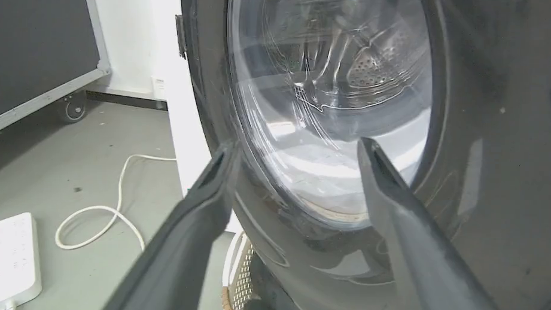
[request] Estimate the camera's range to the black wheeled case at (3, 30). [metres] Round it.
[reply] About 0.81 metres from the camera.
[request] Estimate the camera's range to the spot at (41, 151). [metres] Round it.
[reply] About 1.03 metres from the camera.
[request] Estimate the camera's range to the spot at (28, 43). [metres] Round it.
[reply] About 0.88 metres from the camera.
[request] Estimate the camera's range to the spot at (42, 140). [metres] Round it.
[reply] About 1.08 metres from the camera.
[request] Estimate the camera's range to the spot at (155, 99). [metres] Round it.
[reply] About 1.24 metres from the camera.
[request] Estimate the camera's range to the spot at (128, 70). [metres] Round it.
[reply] About 1.19 metres from the camera.
